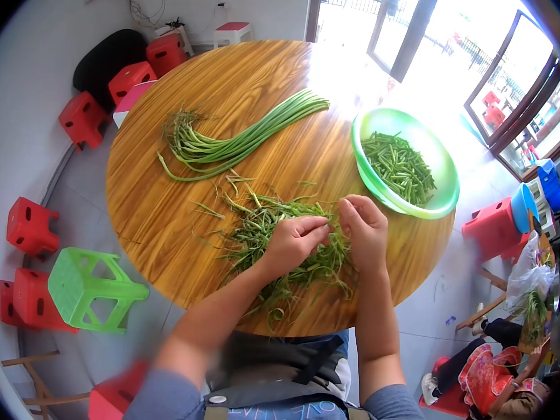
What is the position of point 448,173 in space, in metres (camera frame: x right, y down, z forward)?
(0.430, -0.095, 0.417)

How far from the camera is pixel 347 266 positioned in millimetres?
383

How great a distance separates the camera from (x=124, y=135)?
0.478m

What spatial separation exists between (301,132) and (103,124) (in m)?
1.818

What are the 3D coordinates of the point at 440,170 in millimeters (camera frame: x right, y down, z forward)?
(421, -106, 439)

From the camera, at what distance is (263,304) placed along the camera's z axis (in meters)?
0.345

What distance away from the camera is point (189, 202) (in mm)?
413

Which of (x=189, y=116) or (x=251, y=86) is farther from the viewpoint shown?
(x=251, y=86)

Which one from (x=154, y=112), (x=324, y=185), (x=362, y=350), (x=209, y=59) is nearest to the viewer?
(x=362, y=350)

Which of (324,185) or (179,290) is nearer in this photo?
(179,290)

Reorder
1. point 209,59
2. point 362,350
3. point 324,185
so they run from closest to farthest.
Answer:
point 362,350 < point 324,185 < point 209,59

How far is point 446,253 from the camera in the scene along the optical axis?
119.3 cm

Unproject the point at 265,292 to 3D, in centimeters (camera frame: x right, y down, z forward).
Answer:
(-2.5, 14.4, 35.5)

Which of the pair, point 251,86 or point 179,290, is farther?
point 251,86

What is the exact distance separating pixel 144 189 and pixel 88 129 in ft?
4.671

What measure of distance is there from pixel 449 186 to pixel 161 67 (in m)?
1.997

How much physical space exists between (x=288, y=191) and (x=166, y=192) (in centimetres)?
26.3

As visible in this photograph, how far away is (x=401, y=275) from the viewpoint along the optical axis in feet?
1.257

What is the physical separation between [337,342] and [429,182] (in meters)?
0.478

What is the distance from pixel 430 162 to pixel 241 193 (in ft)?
1.631

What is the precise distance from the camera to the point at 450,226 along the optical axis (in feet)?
1.430

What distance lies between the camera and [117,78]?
0.961 metres

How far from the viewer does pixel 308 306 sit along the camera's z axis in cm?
35.3
